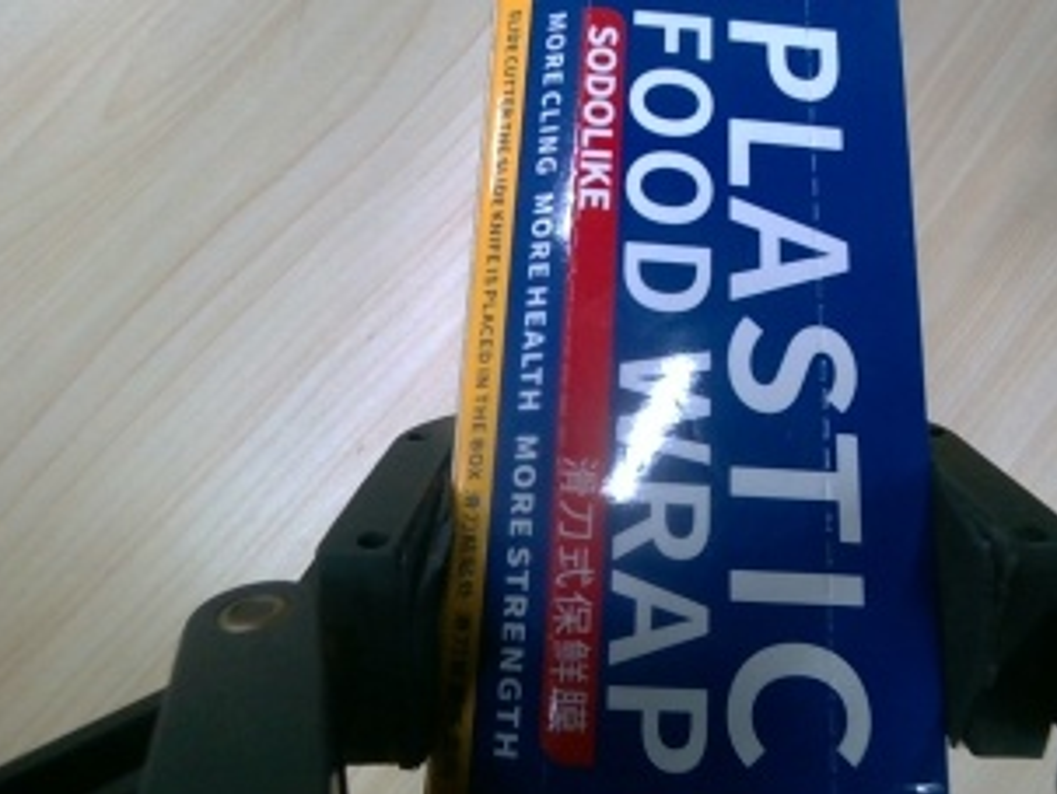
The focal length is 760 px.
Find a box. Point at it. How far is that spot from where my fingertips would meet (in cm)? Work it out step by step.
Where the fingertips would meet: at (660, 470), depth ≈ 11.4 cm
Box: at (691, 687), depth ≈ 7.7 cm
Ahead = object depth - fingertip depth = 7.7 - 11.4 = -3.7 cm
Right of the fingertips ≈ 0.0 cm
Down from the fingertips ≈ 2.0 cm
Straight-line distance = √(ahead² + right² + down²) = √((-3.7)² + 0.0² + 2.0²) = 4.2 cm
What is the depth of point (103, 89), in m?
0.242
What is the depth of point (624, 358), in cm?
8.8
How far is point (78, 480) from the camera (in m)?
0.234
